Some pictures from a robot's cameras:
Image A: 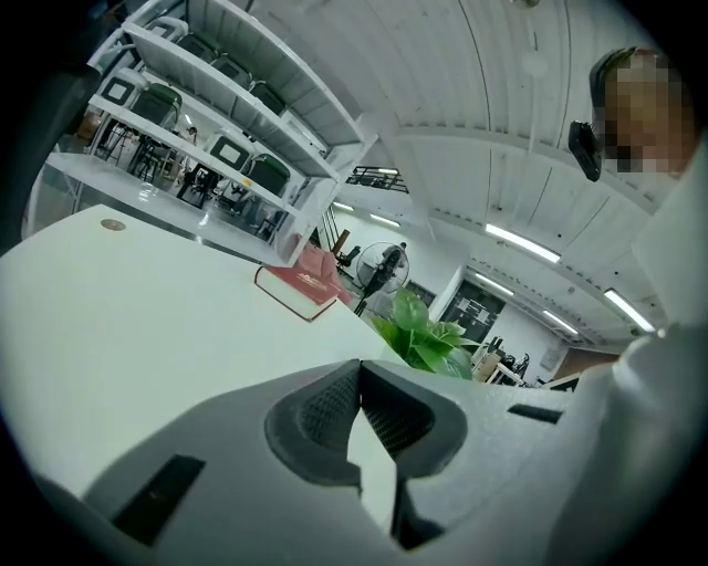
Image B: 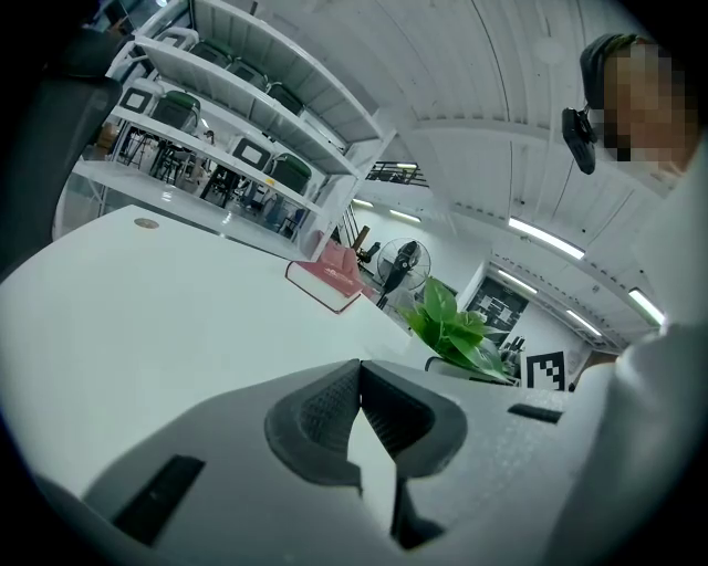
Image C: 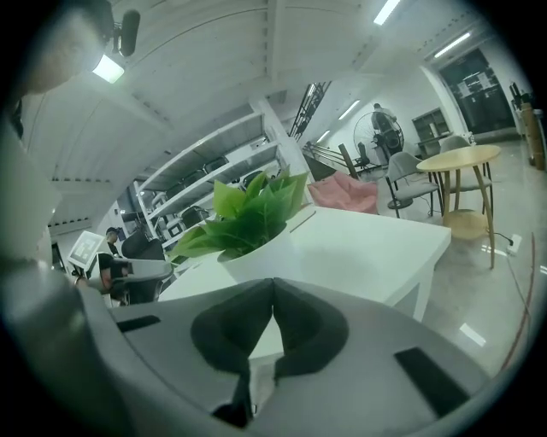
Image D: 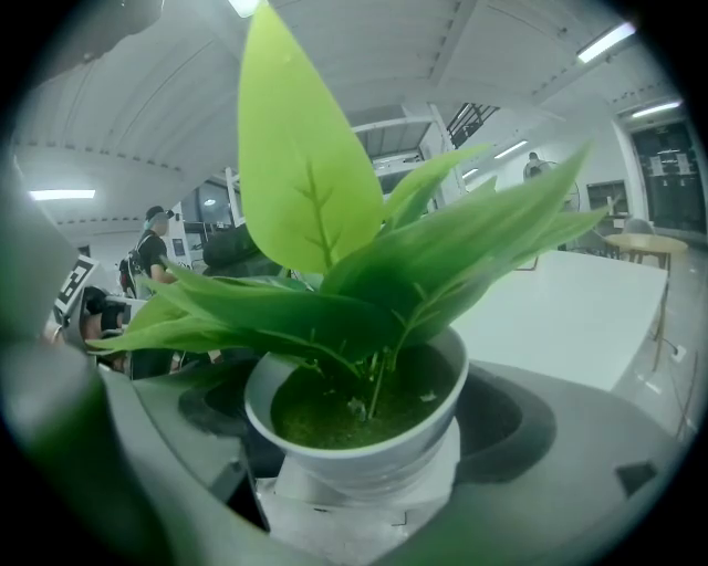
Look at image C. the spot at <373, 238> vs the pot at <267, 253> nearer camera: The pot at <267, 253>
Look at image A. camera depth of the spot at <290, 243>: 1.6 metres
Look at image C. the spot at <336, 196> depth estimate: 1.6 metres
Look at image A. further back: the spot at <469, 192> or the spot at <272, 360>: The spot at <469, 192>
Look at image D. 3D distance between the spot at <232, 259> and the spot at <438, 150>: 2.0 metres
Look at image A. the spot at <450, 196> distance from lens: 2.6 metres
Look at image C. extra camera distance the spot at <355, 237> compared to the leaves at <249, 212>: 0.1 metres
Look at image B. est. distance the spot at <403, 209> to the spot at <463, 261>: 2.2 metres
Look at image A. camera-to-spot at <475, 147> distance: 1.4 metres
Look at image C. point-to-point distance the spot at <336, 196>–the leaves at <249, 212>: 1.7 metres
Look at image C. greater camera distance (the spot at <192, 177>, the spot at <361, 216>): The spot at <192, 177>
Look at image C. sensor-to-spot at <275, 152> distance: 1.6 metres
